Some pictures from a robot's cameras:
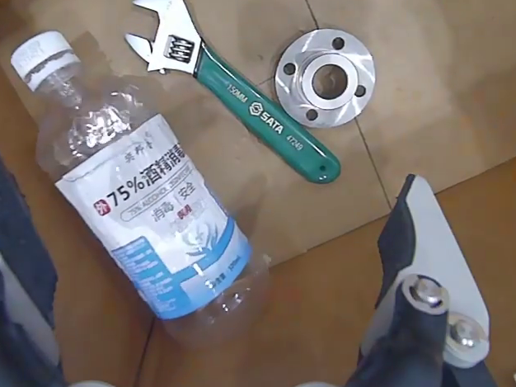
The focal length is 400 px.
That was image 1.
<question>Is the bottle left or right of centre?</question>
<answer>left</answer>
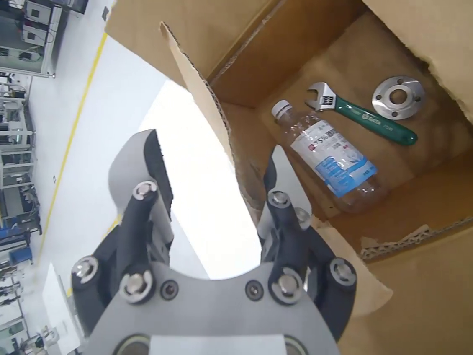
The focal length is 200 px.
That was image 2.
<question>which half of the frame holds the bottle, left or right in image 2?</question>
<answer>right</answer>
